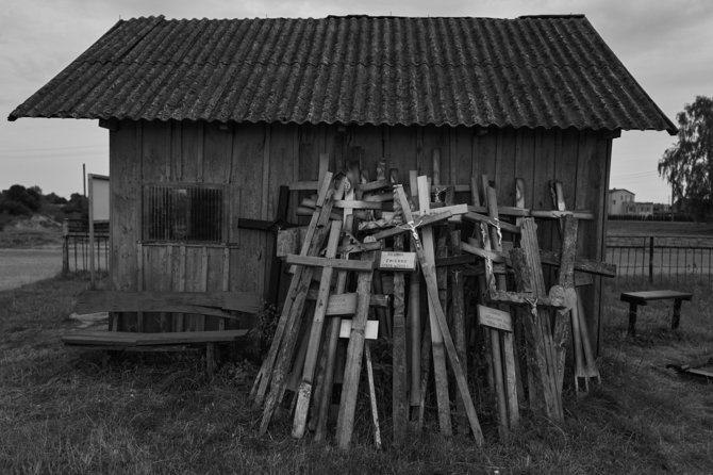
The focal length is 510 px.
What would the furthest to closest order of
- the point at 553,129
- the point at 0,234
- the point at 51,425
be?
the point at 0,234
the point at 553,129
the point at 51,425

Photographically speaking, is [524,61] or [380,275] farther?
[524,61]

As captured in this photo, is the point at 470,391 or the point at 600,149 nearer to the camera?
the point at 470,391

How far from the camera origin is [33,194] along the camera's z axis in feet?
133

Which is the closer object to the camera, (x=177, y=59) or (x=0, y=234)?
(x=177, y=59)

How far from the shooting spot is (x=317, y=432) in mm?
4398

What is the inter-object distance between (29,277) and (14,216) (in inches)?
1074

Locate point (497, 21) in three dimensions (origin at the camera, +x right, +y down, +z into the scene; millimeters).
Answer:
(2174, -3323, 7836)

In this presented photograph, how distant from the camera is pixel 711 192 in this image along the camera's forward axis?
38250 millimetres

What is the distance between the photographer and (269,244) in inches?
239

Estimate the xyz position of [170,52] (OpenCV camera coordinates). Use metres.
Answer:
(-2.53, -2.52, 6.93)

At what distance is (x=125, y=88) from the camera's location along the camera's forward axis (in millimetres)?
6078

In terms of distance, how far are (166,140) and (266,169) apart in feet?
4.17

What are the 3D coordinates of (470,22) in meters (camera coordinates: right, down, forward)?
(1.78, -3.34, 7.91)

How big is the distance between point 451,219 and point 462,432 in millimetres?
2038

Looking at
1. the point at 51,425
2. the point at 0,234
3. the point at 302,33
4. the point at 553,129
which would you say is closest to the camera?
the point at 51,425

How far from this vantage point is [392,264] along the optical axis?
4.82 meters

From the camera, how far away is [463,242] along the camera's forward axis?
17.5ft

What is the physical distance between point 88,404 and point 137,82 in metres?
3.74

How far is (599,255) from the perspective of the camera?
5.95 m

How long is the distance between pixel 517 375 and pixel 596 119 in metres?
2.83

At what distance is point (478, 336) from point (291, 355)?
78.3 inches

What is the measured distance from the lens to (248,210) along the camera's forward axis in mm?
6070
